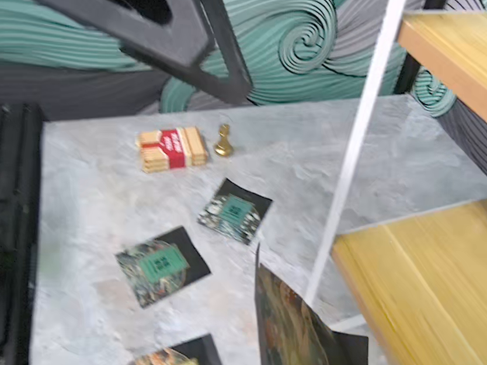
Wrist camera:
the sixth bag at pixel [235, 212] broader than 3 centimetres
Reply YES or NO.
YES
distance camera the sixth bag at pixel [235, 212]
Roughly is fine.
54 centimetres
